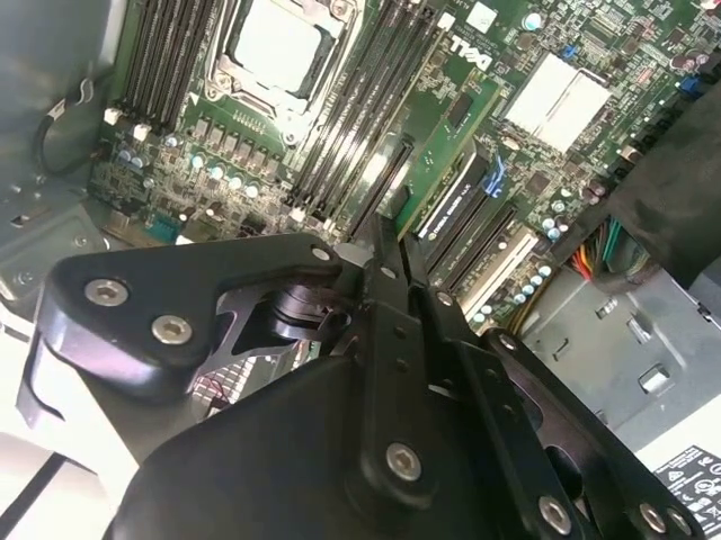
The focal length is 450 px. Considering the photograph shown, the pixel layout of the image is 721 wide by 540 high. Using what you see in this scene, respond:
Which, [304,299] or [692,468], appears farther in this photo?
[692,468]

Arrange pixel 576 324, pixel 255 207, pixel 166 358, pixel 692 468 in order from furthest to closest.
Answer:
pixel 255 207 → pixel 576 324 → pixel 692 468 → pixel 166 358

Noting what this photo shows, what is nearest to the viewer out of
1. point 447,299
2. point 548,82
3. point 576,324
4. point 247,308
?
point 247,308

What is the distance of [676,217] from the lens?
20.8 cm

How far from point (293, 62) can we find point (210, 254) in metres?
0.204

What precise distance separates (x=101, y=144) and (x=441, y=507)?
332 millimetres

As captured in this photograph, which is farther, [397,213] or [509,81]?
[509,81]

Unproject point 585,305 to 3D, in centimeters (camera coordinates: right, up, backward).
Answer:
(14.2, -2.4, -27.8)

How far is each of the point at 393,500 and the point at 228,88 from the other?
0.896 feet

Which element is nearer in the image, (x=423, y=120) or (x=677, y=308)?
(x=677, y=308)

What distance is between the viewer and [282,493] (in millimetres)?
61

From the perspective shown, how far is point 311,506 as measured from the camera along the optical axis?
6.1 centimetres

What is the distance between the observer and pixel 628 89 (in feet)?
0.839

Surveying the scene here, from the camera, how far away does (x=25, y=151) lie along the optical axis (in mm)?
247

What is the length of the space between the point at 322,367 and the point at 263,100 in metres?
0.233

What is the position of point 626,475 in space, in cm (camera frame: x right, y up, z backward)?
(5.5, -4.3, -9.1)

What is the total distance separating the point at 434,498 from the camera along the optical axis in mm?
68

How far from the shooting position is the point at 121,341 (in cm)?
6.8

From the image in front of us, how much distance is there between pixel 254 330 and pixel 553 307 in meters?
0.254

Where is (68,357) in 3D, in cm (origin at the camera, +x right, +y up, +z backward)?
(-4.7, -1.5, -7.1)

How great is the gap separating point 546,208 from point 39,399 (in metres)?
0.290

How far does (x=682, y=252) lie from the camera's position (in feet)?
0.645

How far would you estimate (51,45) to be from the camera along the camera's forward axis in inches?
9.08
